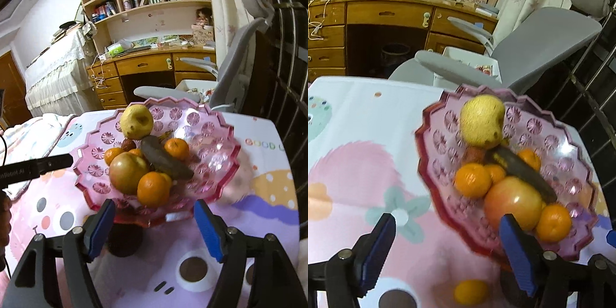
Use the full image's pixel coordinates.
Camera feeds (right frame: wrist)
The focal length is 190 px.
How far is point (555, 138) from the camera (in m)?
0.29
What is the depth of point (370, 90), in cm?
31.2
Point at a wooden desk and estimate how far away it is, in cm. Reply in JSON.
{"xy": [385, 18], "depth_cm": 74.5}
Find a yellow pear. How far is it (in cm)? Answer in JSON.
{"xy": [481, 120], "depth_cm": 21.7}
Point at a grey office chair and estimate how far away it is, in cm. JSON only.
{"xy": [539, 43], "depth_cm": 44.2}
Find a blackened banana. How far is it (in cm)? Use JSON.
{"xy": [523, 172], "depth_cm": 22.2}
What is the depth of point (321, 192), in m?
0.20
